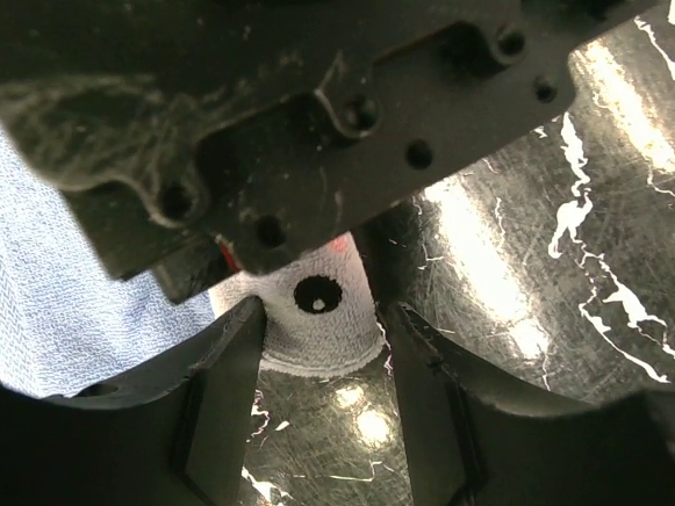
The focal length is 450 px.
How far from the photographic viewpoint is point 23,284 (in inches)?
6.28

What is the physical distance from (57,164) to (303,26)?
2.6 cm

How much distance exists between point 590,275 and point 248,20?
0.522 feet

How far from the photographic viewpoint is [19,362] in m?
0.16

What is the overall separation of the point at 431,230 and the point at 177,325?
0.324ft

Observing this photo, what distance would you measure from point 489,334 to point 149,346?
12.6 centimetres

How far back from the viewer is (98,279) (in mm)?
161

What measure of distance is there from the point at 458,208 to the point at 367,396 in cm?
8.0

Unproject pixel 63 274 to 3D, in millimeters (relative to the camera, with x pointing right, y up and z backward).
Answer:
(-99, -8, -161)

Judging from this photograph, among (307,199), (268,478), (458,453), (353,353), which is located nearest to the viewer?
(307,199)

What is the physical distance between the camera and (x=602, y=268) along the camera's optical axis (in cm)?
16.2

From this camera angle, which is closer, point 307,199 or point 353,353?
point 307,199

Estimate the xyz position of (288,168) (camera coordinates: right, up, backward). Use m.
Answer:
(-0.005, 0.009, -0.049)

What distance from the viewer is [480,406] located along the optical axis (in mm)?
68

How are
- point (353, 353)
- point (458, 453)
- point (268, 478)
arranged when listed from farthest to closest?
point (268, 478) → point (353, 353) → point (458, 453)

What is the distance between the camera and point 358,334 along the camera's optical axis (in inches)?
5.94

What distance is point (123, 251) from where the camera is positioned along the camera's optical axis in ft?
0.15

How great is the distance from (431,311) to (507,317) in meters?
0.03

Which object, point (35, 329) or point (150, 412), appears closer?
point (150, 412)

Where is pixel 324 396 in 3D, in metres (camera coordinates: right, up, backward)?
(-0.005, -0.057, -0.180)

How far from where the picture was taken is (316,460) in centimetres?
18.5

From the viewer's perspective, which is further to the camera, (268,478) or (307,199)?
(268,478)

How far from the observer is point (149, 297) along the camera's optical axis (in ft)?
0.53
